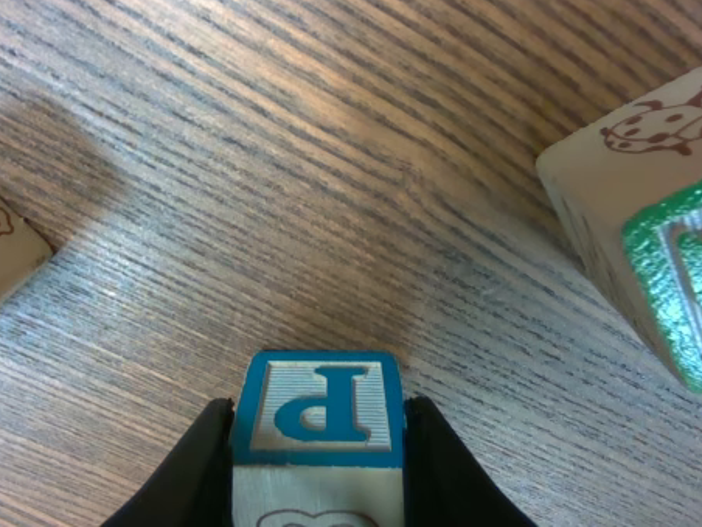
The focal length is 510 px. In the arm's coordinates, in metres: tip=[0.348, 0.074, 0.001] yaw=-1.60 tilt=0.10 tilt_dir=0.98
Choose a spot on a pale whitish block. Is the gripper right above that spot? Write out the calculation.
Pale whitish block: pixel (688, 170)
Where the gripper would land: (317, 426)
Gap right in the image ≈ 0.044 m
Gap up in the image ≈ 0.054 m
Image right, in the arm's axes = (cos(yaw), sin(yaw)) = (cos(-1.60), sin(-1.60)) = (-0.029, -1.000)
Image up, in the arm's axes = (-sin(yaw), cos(yaw)) = (1.000, -0.029)
Move = gap right * image right + gap up * image up = 0.044 * (-0.029, -1.000) + 0.054 * (1.000, -0.029) = (0.053, -0.046) m
Goal = tip + move = (0.348, 0.074) + (0.053, -0.046) = (0.401, 0.028) m
Length of the move = sqrt(0.053^2 + (-0.046)^2) = 0.070 m
Lined up (within 0.02 m)? 0.070 >= 0.02, so no
